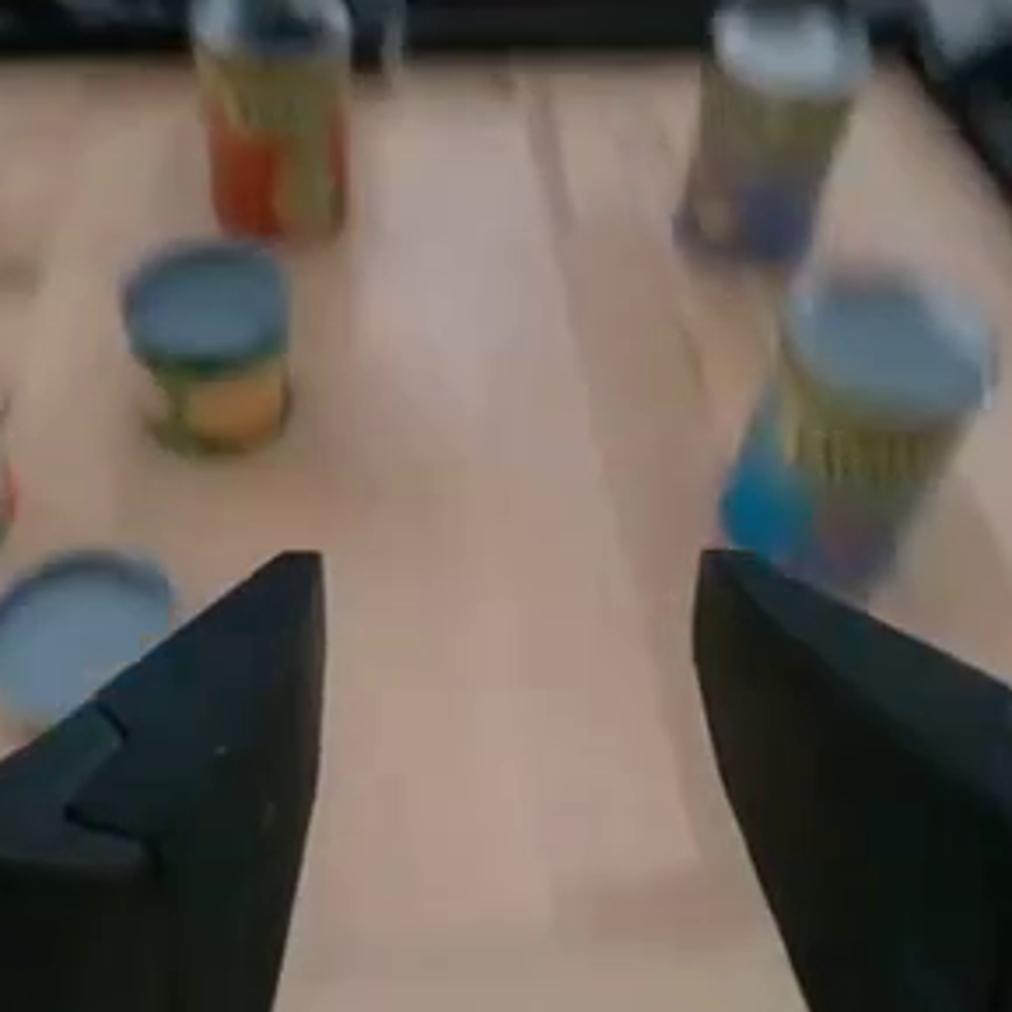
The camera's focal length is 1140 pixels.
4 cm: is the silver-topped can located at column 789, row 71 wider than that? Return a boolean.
True

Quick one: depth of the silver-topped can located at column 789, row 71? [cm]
47.4 cm.

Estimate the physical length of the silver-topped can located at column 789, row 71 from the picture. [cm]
11.7 cm.

